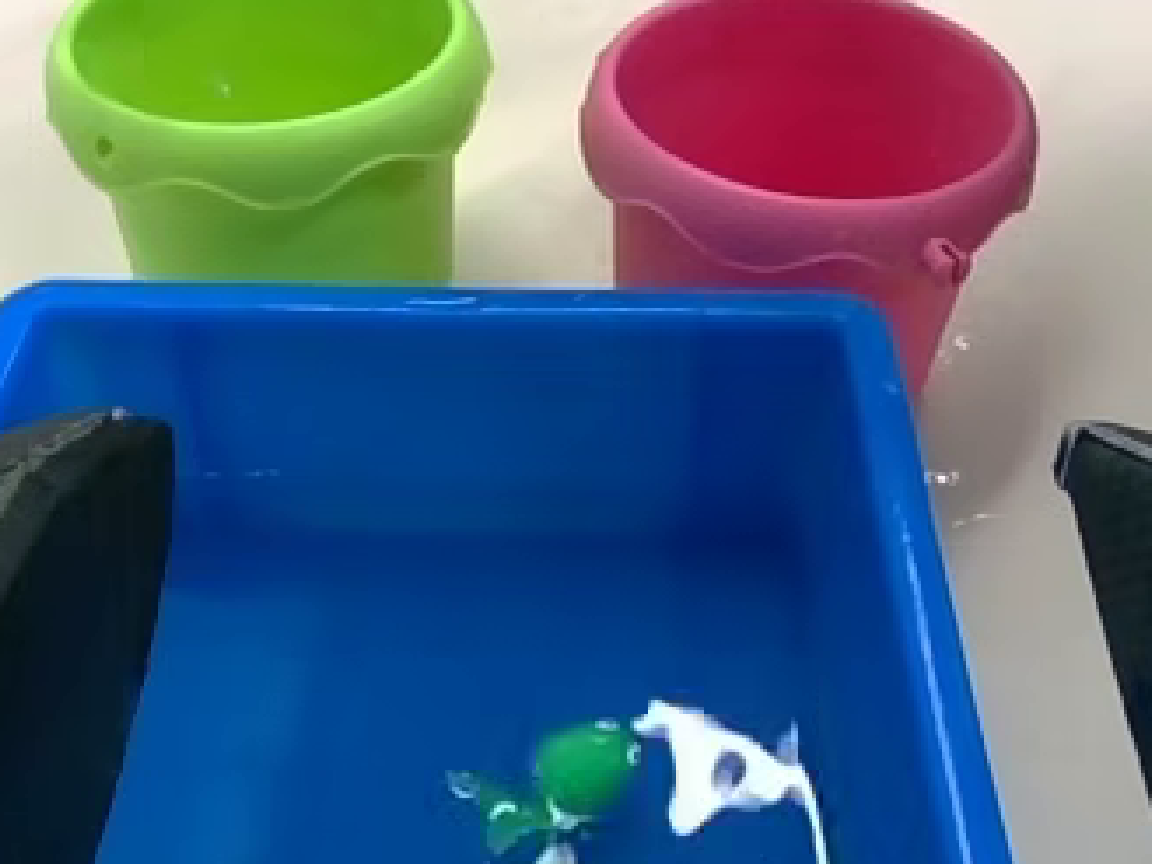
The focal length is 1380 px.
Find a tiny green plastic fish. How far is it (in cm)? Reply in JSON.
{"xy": [579, 764], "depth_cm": 26.5}
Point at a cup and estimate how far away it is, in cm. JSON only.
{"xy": [285, 183], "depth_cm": 30.8}
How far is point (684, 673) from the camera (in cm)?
29.3
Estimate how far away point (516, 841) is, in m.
0.267
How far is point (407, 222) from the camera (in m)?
0.331
